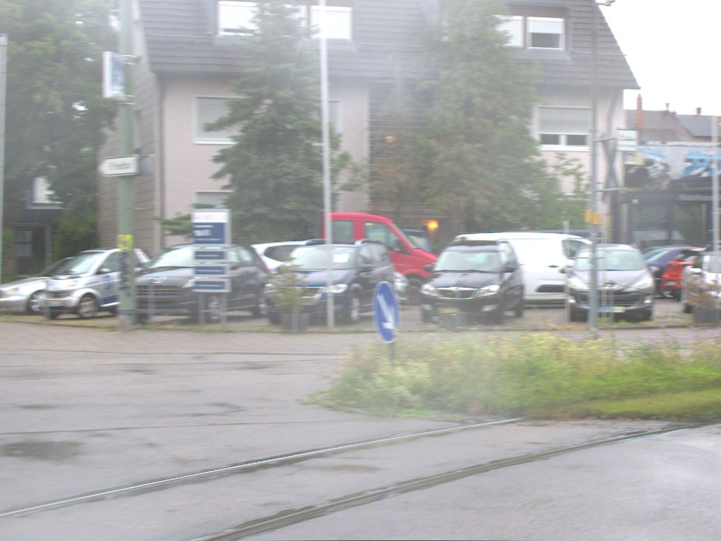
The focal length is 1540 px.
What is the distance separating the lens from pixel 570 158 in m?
50.8

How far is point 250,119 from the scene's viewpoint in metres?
42.9

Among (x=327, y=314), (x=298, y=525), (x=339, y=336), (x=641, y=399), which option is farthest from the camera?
(x=327, y=314)

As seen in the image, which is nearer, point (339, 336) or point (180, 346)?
point (180, 346)

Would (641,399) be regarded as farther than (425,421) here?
Yes

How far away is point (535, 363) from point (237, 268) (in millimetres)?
13803

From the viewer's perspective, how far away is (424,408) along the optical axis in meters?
14.0

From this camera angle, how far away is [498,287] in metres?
29.5

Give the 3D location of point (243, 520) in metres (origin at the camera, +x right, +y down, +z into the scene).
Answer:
(-0.64, 1.36, 8.45)

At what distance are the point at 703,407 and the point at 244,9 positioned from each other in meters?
36.1

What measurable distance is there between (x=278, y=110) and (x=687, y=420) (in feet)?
99.8

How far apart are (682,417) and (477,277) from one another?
16.5 metres

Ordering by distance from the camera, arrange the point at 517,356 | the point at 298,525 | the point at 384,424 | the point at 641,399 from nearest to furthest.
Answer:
the point at 298,525 < the point at 384,424 < the point at 641,399 < the point at 517,356

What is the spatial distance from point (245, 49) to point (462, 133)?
23.5ft

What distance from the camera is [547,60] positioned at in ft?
167

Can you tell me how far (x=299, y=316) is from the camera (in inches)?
1098

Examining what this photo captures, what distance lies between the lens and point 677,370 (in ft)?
53.3

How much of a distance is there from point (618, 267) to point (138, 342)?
9754 mm

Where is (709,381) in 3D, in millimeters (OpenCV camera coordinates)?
(3641, 1151, 16026)

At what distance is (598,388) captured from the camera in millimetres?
14903

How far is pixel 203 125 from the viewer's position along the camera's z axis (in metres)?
47.2

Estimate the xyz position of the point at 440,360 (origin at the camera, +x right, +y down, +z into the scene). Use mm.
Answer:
(764, 848, 14640)

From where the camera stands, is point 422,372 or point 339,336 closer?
point 422,372
